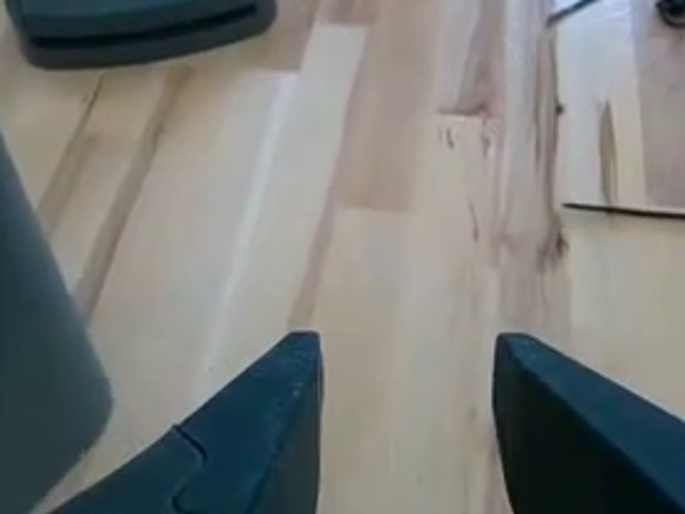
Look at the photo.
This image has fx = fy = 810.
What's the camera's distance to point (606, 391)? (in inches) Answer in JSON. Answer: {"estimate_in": 3.4}
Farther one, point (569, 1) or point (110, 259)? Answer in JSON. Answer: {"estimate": "point (569, 1)"}
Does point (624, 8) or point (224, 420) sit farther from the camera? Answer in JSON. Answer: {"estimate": "point (624, 8)"}
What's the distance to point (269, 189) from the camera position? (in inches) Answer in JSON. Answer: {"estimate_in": 18.1}
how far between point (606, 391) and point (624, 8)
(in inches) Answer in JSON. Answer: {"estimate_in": 20.4}
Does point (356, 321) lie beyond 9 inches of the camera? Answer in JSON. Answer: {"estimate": true}
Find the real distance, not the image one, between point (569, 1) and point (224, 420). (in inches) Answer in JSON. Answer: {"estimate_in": 21.1}
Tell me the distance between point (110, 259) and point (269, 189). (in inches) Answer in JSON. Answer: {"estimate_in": 3.8}
